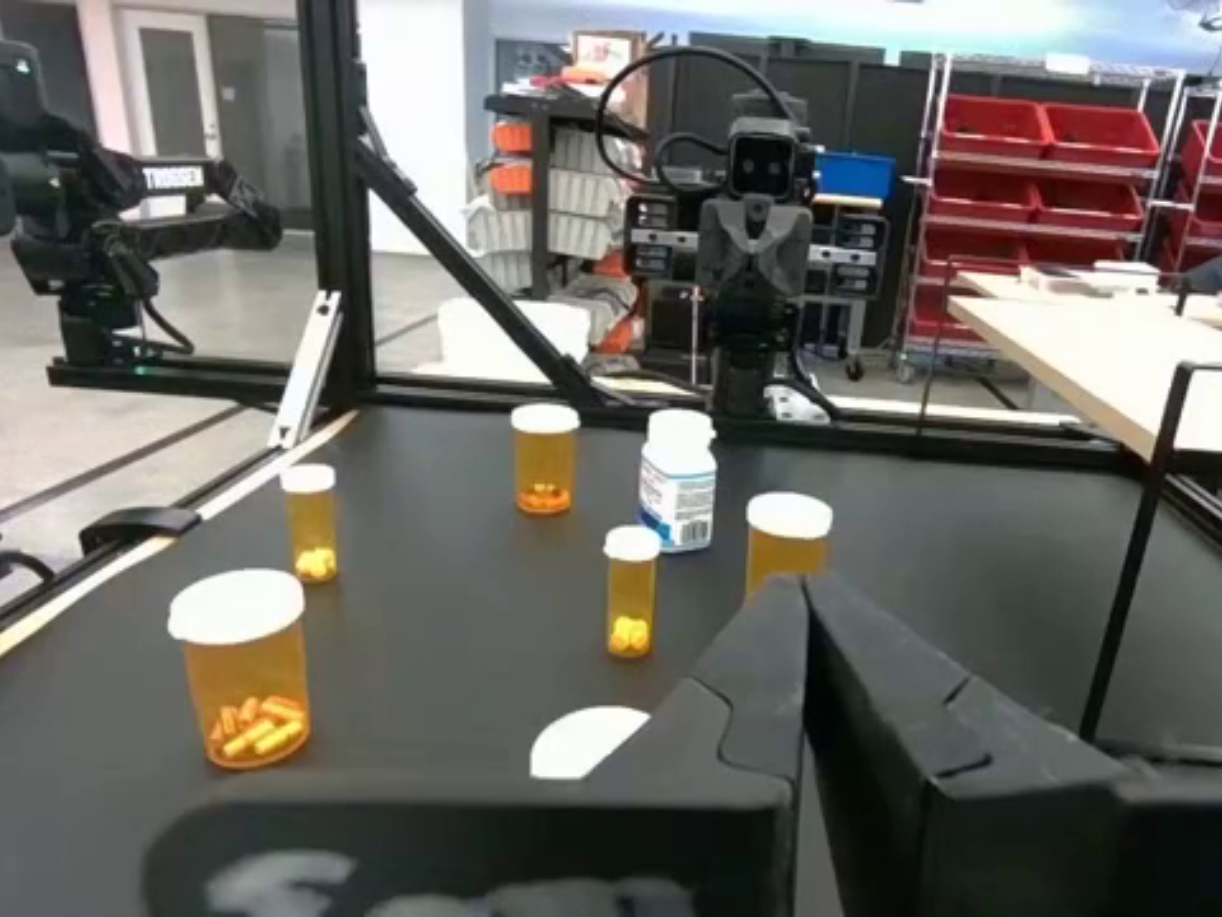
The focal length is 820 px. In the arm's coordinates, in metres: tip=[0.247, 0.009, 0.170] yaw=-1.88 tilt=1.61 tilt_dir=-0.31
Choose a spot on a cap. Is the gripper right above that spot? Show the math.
Cap: at (235, 607)
Where the gripper would land: below the picture
Gap right in the picture ≈ -0.190 m
Gap up in the picture ≈ 0.184 m
Picture right, in the arm's axes = (cos(yaw), sin(yaw)) = (cos(-1.88), sin(-1.88)) = (-0.304, -0.953)
Picture up, in the arm's axes = (-sin(yaw), cos(yaw)) = (0.953, -0.304)
Move = gap right × picture right + gap up × picture up = -0.190 × (-0.304, -0.953) + 0.184 × (0.953, -0.304) = (0.233, 0.125) m
Target = tip + move = (0.247, 0.009) + (0.233, 0.125) = (0.480, 0.134) m
Length of the move = √(0.233² + 0.125²) = 0.264 m
Lined up (within 0.02 m)? 0.264 ≥ 0.02, so no
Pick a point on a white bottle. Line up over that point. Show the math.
White bottle: at (675, 459)
Where the gripper would land: below the picture
Gap right in the picture ≈ -0.028 m
Gap up in the picture ≈ 0.388 m
Picture right, in the arm's axes = (cos(yaw), sin(yaw)) = (cos(-1.88), sin(-1.88)) = (-0.304, -0.953)
Picture up, in the arm's axes = (-sin(yaw), cos(yaw)) = (0.953, -0.304)
Move = gap right × picture right + gap up × picture up = -0.028 × (-0.304, -0.953) + 0.388 × (0.953, -0.304) = (0.378, -0.091) m
Target = tip + move = (0.247, 0.009) + (0.378, -0.091) = (0.625, -0.082) m
Length of the move = √(0.378² + (-0.091)²) = 0.389 m
Already lined up (within 0.02 m)? 0.389 ≥ 0.02, so no
